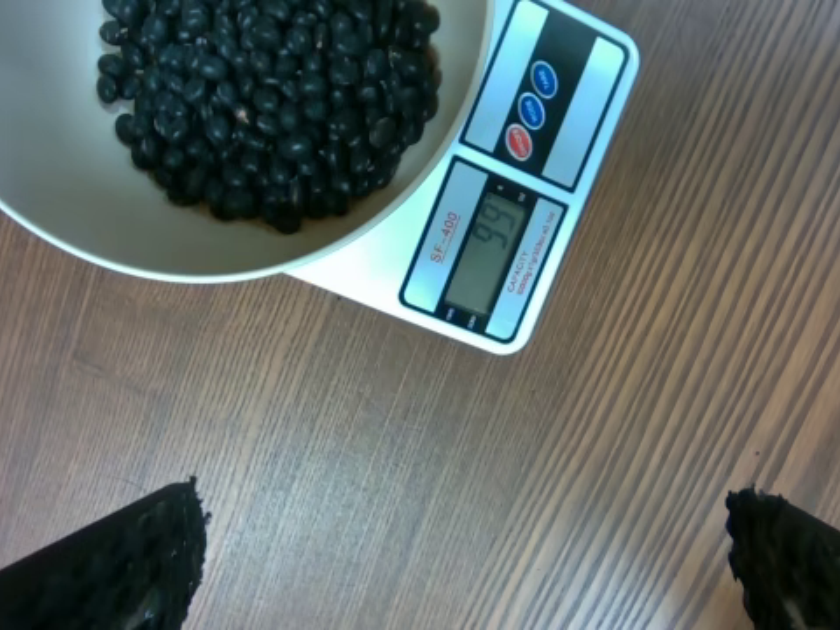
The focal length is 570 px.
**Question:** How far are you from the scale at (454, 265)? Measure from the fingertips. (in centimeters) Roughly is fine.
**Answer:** 17

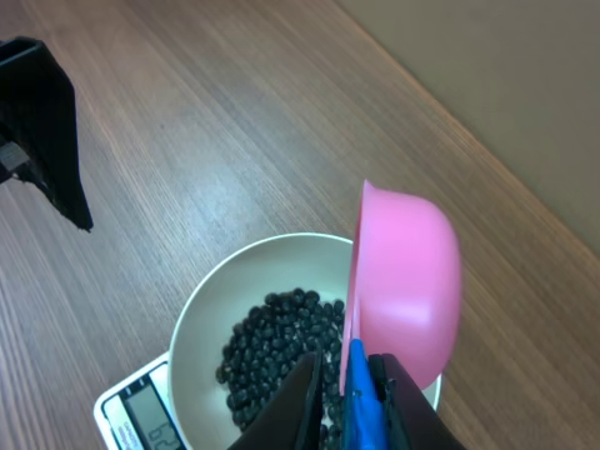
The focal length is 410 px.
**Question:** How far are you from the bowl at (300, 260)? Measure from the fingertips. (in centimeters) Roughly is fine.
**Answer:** 22

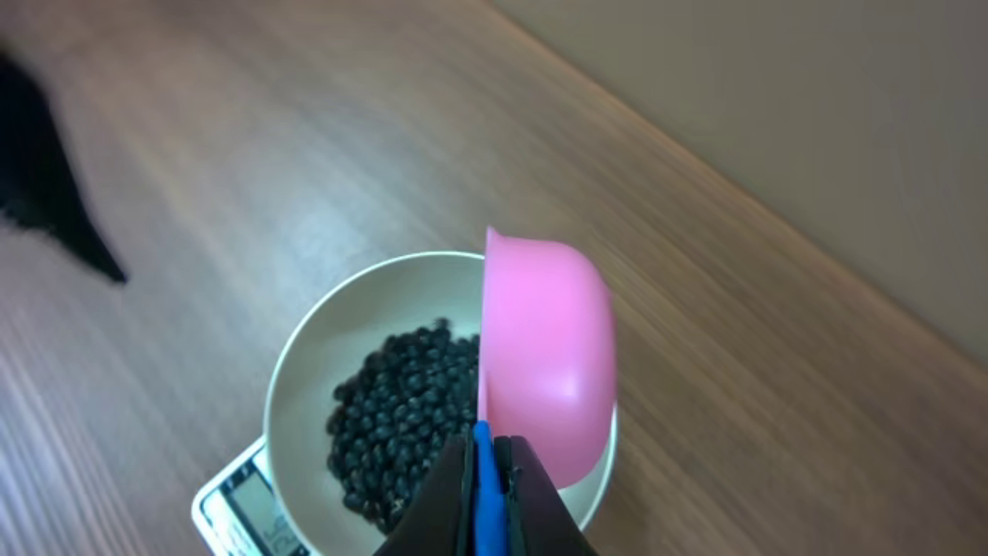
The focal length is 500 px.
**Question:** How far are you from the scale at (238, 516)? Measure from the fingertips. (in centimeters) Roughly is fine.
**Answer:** 27

